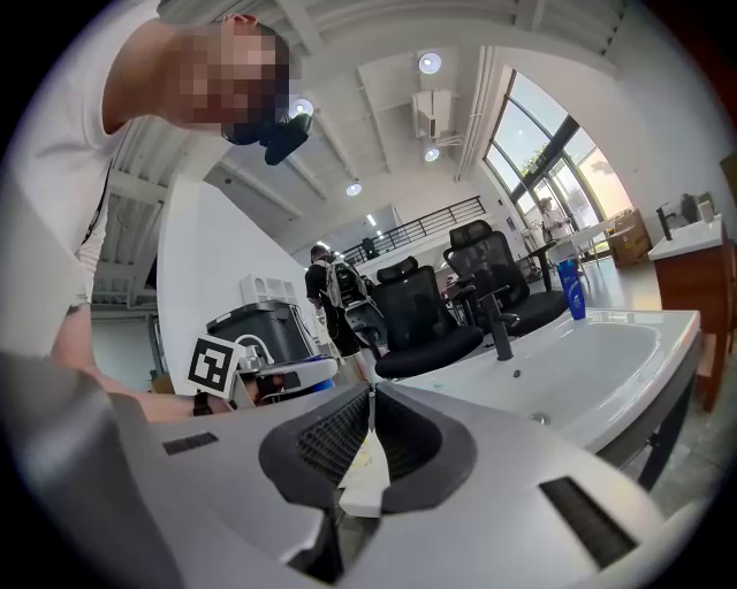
<question>Does pixel column 442, row 182 sit beyond the 4 m mark from the camera? (Y/N)</question>
<answer>Y</answer>
<question>Work out how far pixel column 455, row 200 is from the camera's viewpoint.</question>
<answer>5.60 m</answer>
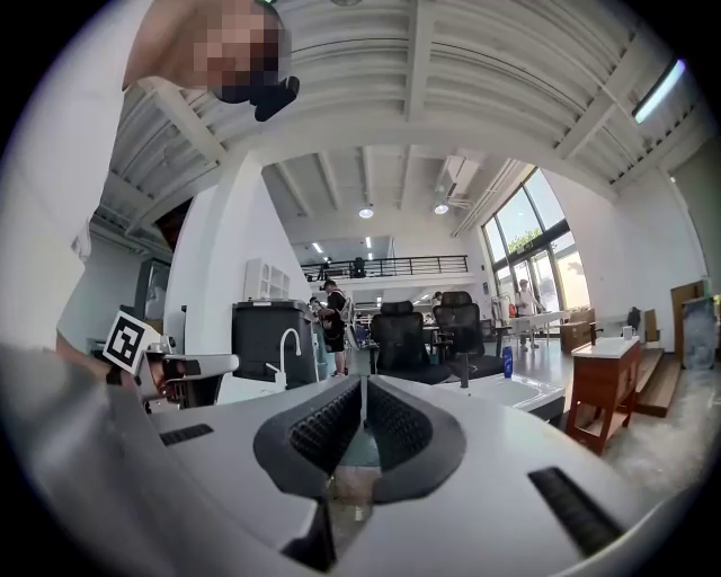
<question>Does pixel column 270, row 157 sit beyond the 2.2 m mark from the camera? (Y/N)</question>
<answer>N</answer>
<question>Work out how far pixel column 301, row 182 is from the camera's viewpoint.</question>
<answer>5.31 m</answer>
